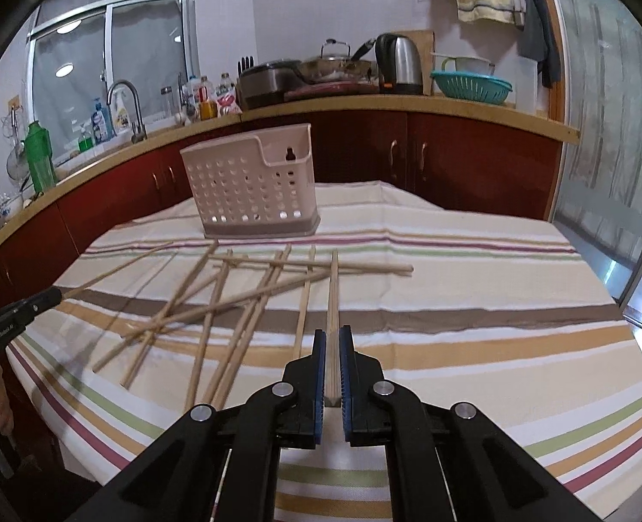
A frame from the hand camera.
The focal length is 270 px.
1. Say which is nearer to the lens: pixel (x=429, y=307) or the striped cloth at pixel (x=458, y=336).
striped cloth at pixel (x=458, y=336)
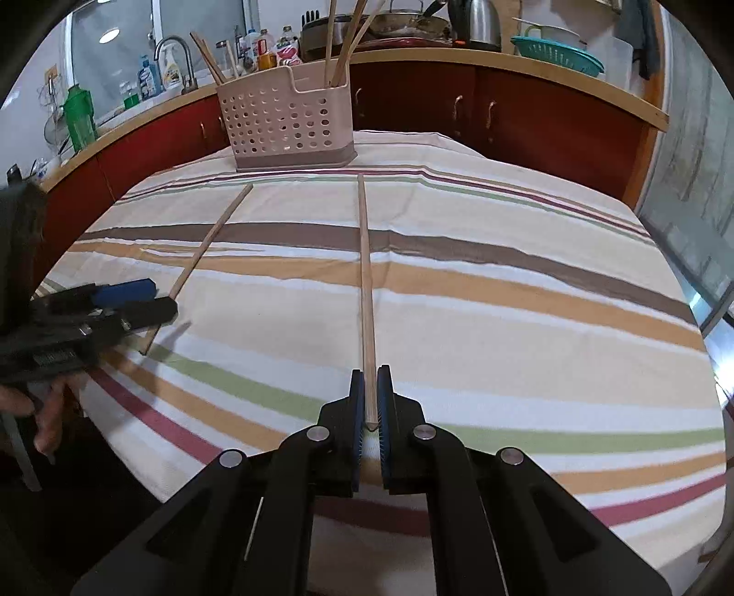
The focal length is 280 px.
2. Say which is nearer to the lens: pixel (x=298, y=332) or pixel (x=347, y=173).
pixel (x=298, y=332)
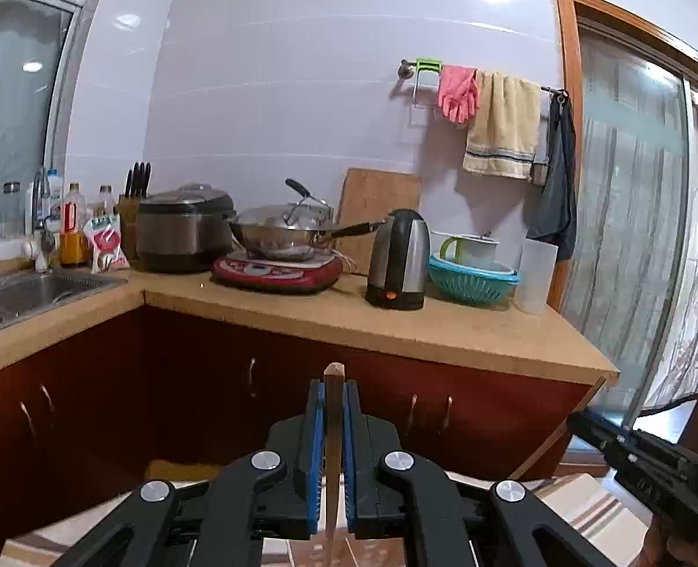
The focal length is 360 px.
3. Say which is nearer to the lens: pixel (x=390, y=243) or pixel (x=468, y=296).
pixel (x=390, y=243)
